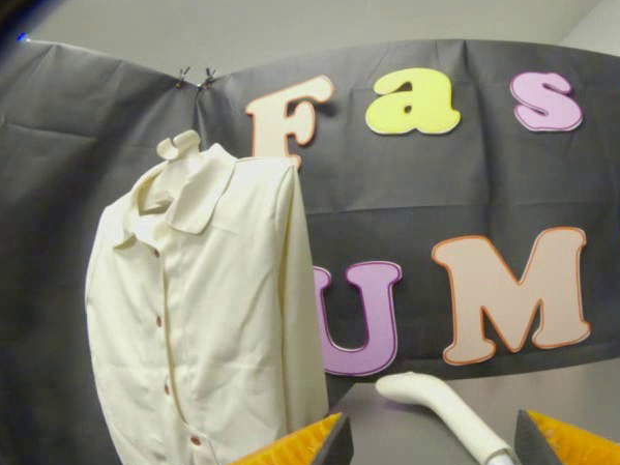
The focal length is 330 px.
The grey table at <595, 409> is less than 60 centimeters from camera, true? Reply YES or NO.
YES
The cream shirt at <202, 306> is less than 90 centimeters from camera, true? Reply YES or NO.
YES
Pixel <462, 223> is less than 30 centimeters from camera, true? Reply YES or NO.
NO
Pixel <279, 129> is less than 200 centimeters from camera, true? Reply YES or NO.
YES
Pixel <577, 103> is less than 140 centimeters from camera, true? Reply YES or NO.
YES
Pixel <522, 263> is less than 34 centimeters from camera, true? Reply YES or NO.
NO
